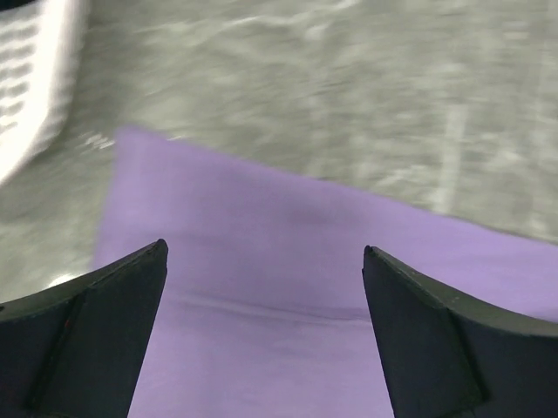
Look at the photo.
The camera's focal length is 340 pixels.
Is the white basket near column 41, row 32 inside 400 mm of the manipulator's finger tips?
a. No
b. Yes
b. Yes
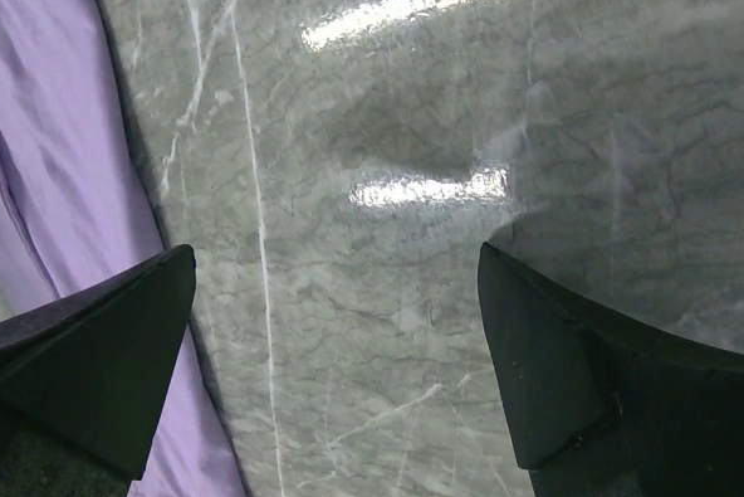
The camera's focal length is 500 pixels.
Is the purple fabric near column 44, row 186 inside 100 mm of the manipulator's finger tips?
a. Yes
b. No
b. No
